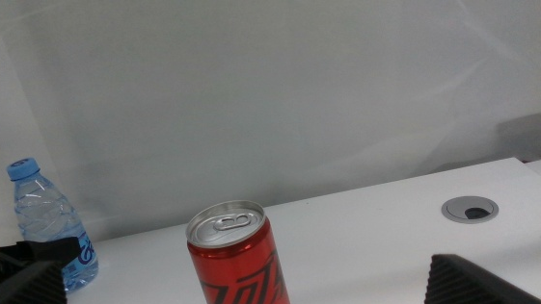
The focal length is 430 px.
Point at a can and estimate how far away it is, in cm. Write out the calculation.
Position in the image: (230, 241)
Edges: (203, 288), (280, 269)
Apparent size = √((280 − 203)² + (288 − 269)²) = 79 px
Real size ≈ 5.1 cm
Distance = focal length × real size ÷ apparent size = 430 × 5.1 ÷ 79 = 27.8 cm
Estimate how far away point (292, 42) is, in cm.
54.5
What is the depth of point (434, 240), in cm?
45.4
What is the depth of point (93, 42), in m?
0.541
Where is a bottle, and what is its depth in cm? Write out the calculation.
Position in the image: (49, 220)
Edges: (7, 166), (91, 281)
Apparent size = √((91 − 7)² + (281 − 166)²) = 142 px
Real size ≈ 17.0 cm
Distance = focal length × real size ÷ apparent size = 430 × 17.0 ÷ 142 = 51.5 cm
